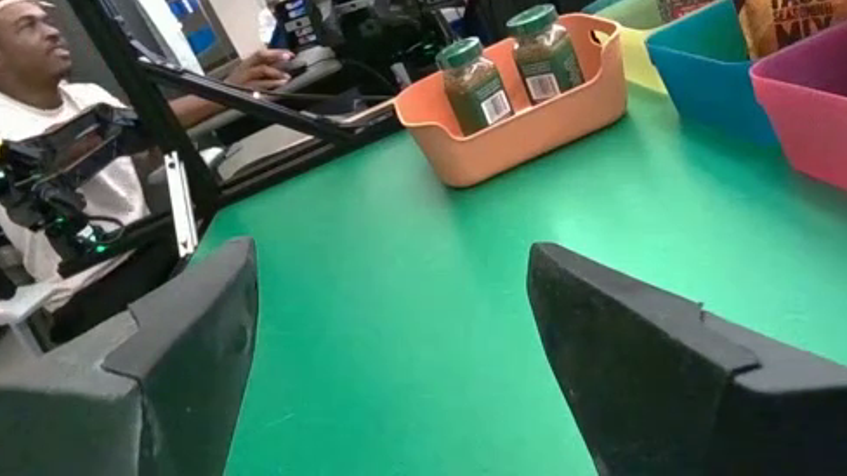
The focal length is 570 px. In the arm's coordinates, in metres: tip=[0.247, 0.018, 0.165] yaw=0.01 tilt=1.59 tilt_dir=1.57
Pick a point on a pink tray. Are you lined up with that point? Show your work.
Pink tray: pixel (832, 103)
Going straight down, the gripper lands: below the image
Gap right in the image ≈ 0.205 m
Gap up in the image ≈ 0.179 m
Image right, in the arm's axes = (cos(yaw), sin(yaw)) = (cos(0.01), sin(0.01)) = (1.000, 0.010)
Image up, in the arm's axes = (-sin(yaw), cos(yaw)) = (-0.010, 1.000)
Move = gap right × image right + gap up × image up = 0.205 × (1.000, 0.010) + 0.179 × (-0.010, 1.000) = (0.203, 0.181) m
Target = tip + move = (0.247, 0.018) + (0.203, 0.181) = (0.450, 0.199) m
Length of the move = √(0.203² + 0.181²) = 0.272 m
Lined up (within 0.02 m)? 0.272 ≥ 0.02, so no
